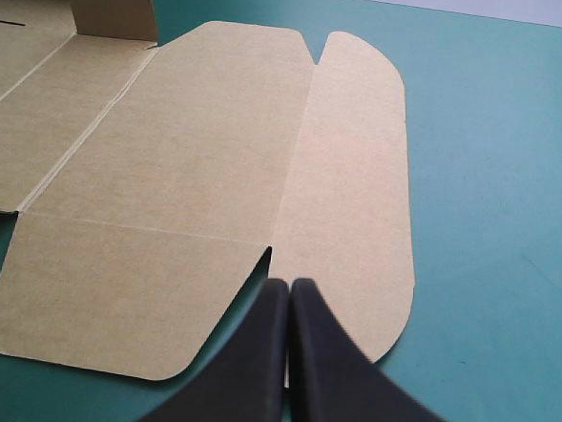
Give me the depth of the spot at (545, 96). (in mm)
~522 millimeters.
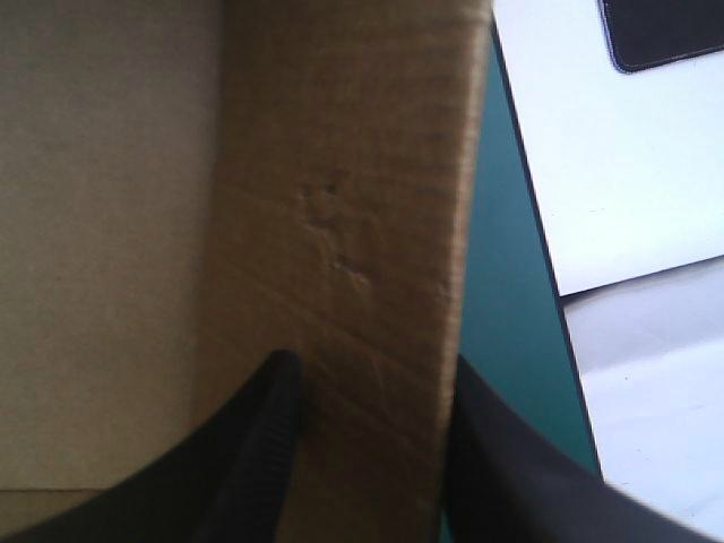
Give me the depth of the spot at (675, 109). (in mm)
~298 millimeters.
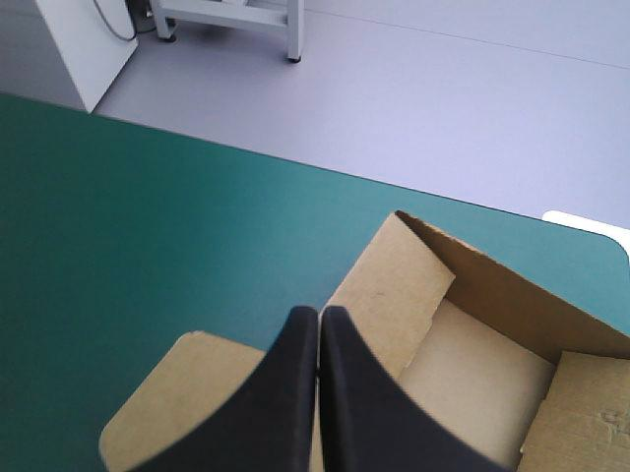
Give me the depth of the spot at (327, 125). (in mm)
~1620 millimeters.
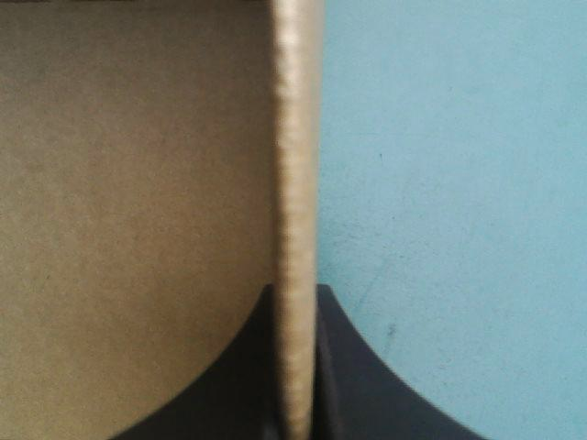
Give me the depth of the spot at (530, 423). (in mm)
~336 millimeters.
